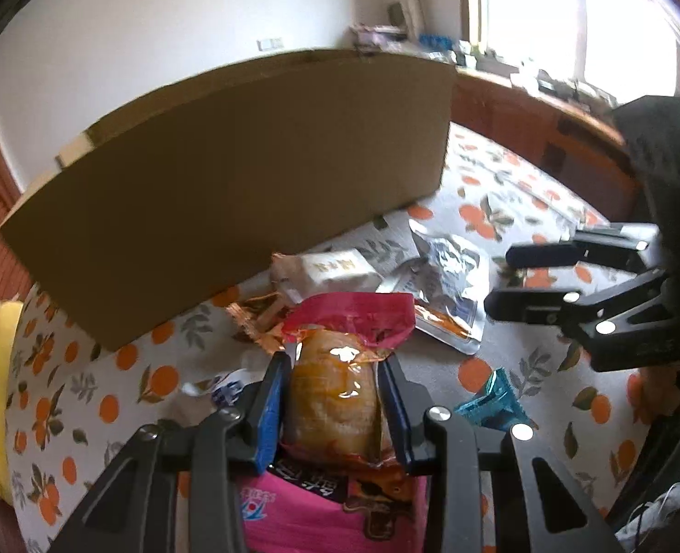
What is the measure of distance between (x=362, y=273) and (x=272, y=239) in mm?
64

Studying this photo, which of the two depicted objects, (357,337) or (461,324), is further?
(461,324)

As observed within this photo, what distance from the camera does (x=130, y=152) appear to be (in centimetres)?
9.2

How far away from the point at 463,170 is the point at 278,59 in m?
0.265

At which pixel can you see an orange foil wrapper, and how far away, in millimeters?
(256, 314), 159 millimeters

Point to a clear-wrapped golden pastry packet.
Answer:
(334, 397)

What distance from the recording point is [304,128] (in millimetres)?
138

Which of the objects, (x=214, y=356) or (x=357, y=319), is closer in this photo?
(x=357, y=319)

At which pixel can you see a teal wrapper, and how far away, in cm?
[493,404], 10.5 cm

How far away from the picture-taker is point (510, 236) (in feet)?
0.692

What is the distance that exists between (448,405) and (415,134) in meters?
0.181

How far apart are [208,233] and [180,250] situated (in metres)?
0.019

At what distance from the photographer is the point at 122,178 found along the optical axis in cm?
9.6

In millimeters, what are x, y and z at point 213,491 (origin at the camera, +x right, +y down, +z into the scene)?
(-28, 47, 44)

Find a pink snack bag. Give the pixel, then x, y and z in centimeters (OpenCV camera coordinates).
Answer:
(320, 503), at (-0.6, 7.7, 7.3)

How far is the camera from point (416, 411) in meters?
0.079

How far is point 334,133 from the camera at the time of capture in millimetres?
151

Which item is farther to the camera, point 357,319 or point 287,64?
point 287,64

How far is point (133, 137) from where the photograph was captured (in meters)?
0.088

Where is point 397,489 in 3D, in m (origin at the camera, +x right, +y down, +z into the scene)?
(0.021, 0.076, 0.078)

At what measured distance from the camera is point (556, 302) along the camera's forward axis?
109 mm
